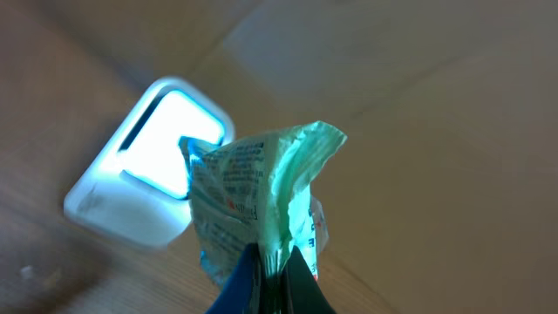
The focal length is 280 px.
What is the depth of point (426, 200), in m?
0.34
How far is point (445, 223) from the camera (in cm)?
35.6
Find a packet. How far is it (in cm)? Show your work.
Location: (253, 174)
Edge pixels: (262, 134), (278, 275)
Apparent size = sqrt((278 - 262)^2 + (275 - 134)^2) = 142 px
Physical size: about 4.4 cm
Depth = focal length * physical size / apparent size = 280 * 4.4 / 142 = 8.7 cm
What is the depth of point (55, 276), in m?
0.20
